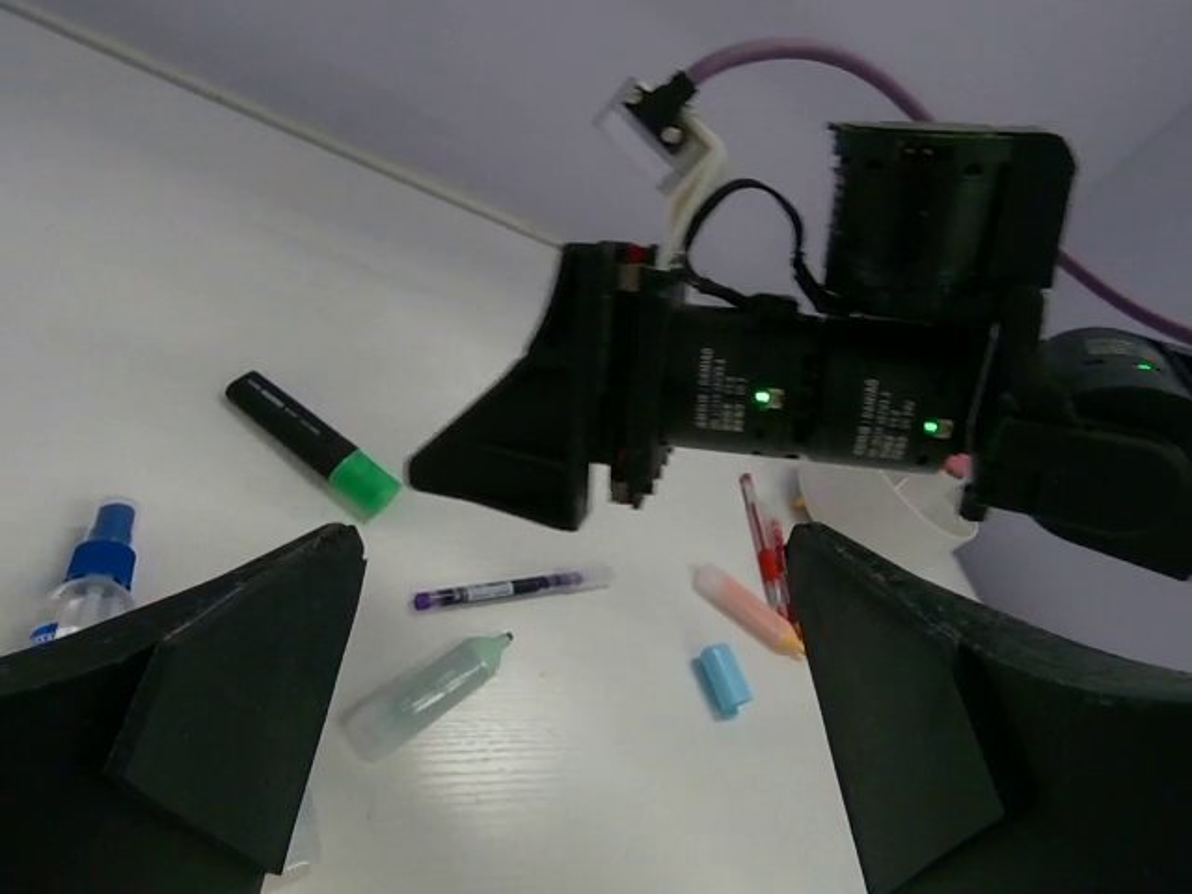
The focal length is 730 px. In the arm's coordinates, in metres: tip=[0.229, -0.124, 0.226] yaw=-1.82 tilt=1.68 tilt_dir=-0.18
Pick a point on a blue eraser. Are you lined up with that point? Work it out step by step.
Blue eraser: at (721, 678)
Where the gripper would land if it went straight down: (270, 852)
Error right in the picture ≈ 0.236 m
Error up in the picture ≈ 0.142 m
Picture right, in the arm's axes = (cos(yaw), sin(yaw)) = (cos(-1.82), sin(-1.82)) = (-0.247, -0.969)
Picture up, in the arm's axes = (-sin(yaw), cos(yaw)) = (0.969, -0.247)
Move = error right × picture right + error up × picture up = 0.236 × (-0.247, -0.969) + 0.142 × (0.969, -0.247) = (0.079, -0.264) m
New position = tip + move = (0.229, -0.124) + (0.079, -0.264) = (0.308, -0.388) m
Length of the move = √(0.079² + (-0.264)²) = 0.276 m
Lined up (within 0.02 m)? 0.276 ≥ 0.02, so no
